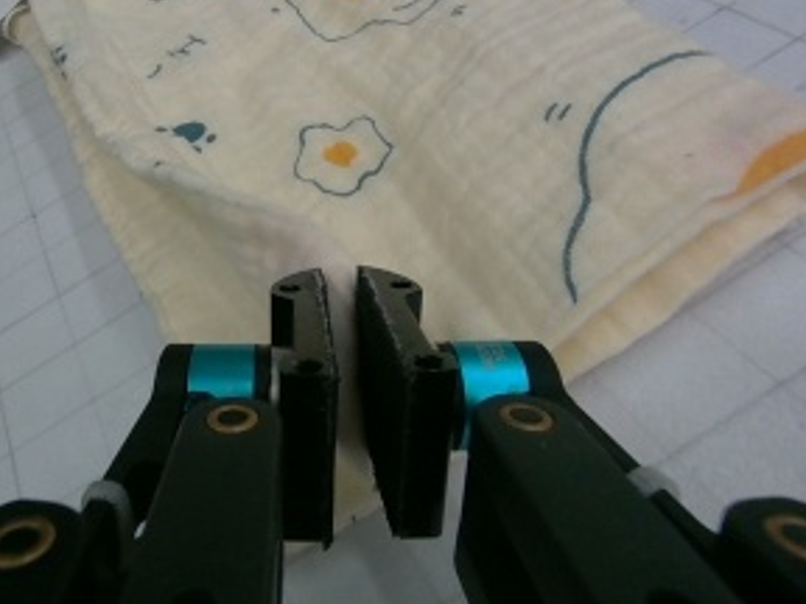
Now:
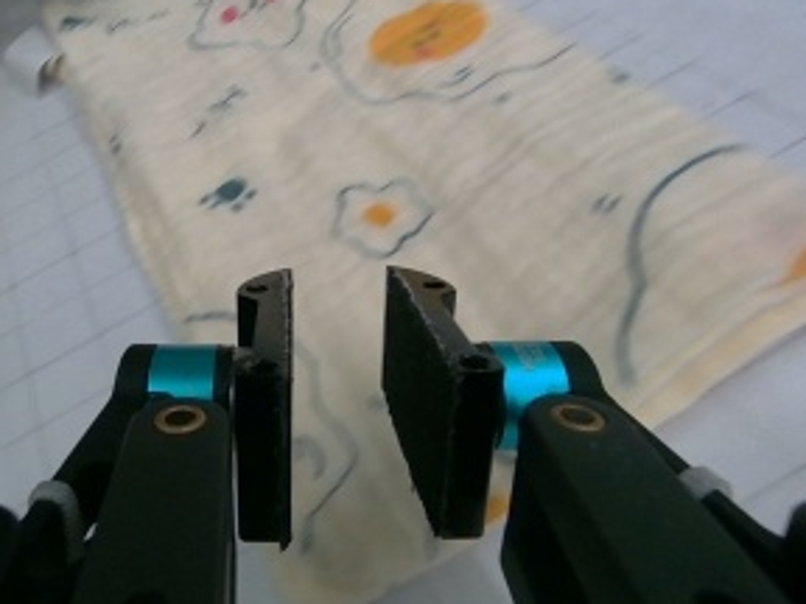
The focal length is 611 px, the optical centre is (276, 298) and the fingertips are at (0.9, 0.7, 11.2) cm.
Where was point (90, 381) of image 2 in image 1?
[52, 342]
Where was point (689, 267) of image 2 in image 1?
[639, 177]
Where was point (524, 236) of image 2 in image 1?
[473, 150]
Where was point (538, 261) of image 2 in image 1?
[485, 174]
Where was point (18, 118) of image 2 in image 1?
out of view
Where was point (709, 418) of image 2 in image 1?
[685, 336]
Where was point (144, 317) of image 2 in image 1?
[106, 272]
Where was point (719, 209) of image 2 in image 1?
[674, 115]
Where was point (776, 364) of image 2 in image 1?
[755, 279]
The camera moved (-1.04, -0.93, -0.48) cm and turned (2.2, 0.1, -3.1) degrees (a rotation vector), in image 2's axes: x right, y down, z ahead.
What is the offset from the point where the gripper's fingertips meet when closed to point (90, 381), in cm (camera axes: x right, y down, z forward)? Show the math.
Match in image 1: (52, 342)
Lens distortion: small
Corrected for the turn = (52, 342) rotated by (-2.2, -0.1, 3.1) degrees = (47, 353)
Parallax in x = 47 - 90 = -43 px
Pixels from centre = 47 - 276 = -229 px
Depth = (focal length × move right - pixels from centre × move ahead) / parallax = (611 × (-1.04) - (-229) × (-0.48)) / (-43) = (-635.44 - 109.92) / (-43) = -745.36 / (-43) = 17.3 cm
Right of the camera = (x - centre x) × depth / focal length = (90 - 276) × 17.3 / 611 = -5.3 cm
Down from the camera = (y - centre y) × depth / focal length = (381 - 298) × 17.3 / 611 = 2.4 cm
From the fingertips = (right, down, depth) - fingertips = (-5.3, 2.4, 17.3) - (0.9, 0.7, 11.2) = (-6.2, 1.7, 6.1) cm
Would closing now pinch that exact spot? no
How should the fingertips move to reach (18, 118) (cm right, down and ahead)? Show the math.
Match in image 1: out of view, so can't triangulate
Depth ≈ 26.7 cm
Right of the camera = (x - centre x) × depth / focal length = (18 - 276) × 26.7 / 611 = -11.3 cm
Down from the camera = (y - centre y) × depth / focal length = (118 - 298) × 26.7 / 611 = -7.9 cm
From the fingertips = (right, down, depth) - fingertips = (-11.3, -7.9, 26.7) - (0.9, 0.7, 11.2) = (-12.2, -8.6, 15.5) cm
Would closing now pinch that exact spot? no
